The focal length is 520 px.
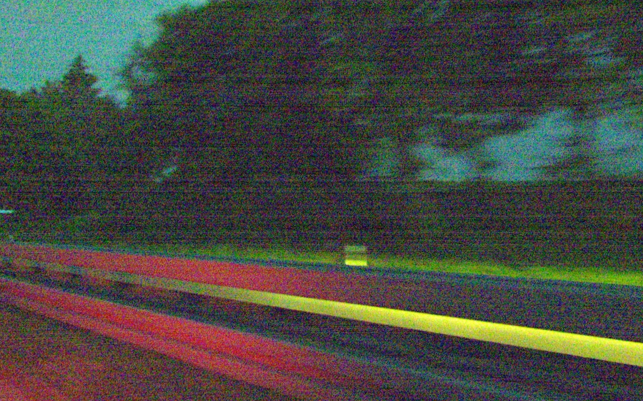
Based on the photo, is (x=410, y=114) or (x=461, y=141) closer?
(x=461, y=141)

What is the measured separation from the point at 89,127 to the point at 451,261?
29.1 metres

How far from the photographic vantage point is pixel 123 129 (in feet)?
105

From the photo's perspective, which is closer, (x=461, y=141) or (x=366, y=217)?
(x=461, y=141)

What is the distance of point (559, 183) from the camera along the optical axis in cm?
1655

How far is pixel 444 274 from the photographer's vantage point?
17.1m

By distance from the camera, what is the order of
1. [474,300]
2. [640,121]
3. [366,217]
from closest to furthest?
[474,300]
[640,121]
[366,217]

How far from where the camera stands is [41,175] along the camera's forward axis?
47885mm

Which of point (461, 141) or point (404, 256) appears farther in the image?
point (404, 256)

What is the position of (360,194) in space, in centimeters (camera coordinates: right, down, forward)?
(166, -25, 2175)

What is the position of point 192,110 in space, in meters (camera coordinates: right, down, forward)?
(-6.89, -4.73, 29.15)

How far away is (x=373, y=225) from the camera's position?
77.2 ft

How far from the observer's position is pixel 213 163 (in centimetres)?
2662

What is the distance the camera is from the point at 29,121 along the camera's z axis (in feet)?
161

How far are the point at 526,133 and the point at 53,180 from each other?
4445 cm

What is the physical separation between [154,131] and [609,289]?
22.3m

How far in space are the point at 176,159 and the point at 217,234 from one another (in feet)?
14.6

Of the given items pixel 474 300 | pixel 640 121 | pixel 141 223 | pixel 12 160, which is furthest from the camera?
pixel 12 160

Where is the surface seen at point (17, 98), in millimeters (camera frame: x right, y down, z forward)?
(-27670, -9054, 50462)

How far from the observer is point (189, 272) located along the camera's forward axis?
61.0 feet

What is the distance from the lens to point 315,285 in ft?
46.0

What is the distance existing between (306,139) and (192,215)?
35.0 feet

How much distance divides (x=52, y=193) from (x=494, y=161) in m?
43.5
